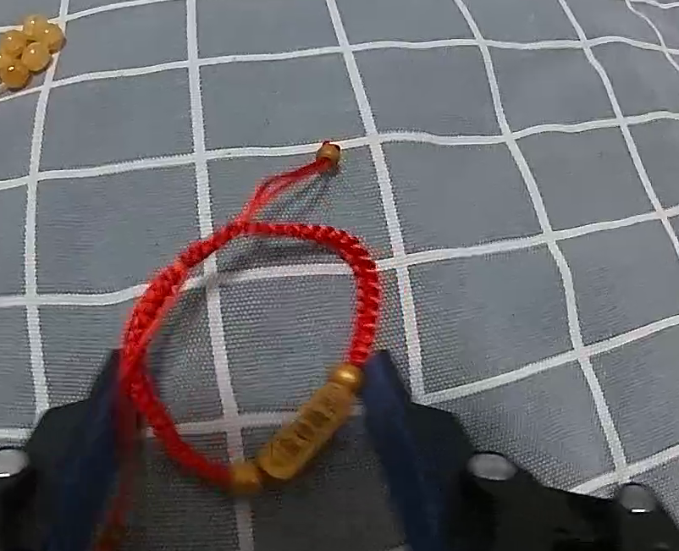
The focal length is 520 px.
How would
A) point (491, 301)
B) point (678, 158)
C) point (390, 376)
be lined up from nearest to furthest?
1. point (390, 376)
2. point (491, 301)
3. point (678, 158)

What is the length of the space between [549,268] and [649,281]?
37 millimetres

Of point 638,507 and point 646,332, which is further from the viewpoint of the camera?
point 646,332

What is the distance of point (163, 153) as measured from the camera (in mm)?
136

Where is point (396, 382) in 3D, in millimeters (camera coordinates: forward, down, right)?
(104, 22, 12)

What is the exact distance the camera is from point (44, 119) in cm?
13.5

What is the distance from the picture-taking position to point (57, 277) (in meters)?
0.118

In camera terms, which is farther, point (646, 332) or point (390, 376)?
point (646, 332)

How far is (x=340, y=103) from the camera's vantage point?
149 millimetres

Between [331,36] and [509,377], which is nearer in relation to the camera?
[509,377]

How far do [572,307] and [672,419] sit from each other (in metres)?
0.046

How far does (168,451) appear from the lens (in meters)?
0.102

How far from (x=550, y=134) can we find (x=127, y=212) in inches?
5.19

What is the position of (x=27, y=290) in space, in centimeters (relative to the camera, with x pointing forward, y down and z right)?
(11.5, 0.5, -7.8)

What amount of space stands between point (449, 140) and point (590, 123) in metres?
0.057

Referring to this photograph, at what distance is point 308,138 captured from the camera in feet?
0.470

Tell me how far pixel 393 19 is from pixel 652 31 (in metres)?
0.126

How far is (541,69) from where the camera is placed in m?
0.167

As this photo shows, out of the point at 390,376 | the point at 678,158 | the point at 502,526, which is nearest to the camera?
the point at 502,526

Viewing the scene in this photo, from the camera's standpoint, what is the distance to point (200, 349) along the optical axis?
0.380 ft

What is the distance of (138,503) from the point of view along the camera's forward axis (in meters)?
0.097

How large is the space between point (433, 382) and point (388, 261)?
0.033m

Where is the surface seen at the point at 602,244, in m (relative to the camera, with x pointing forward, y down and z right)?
(0.144, -0.008, 0.080)
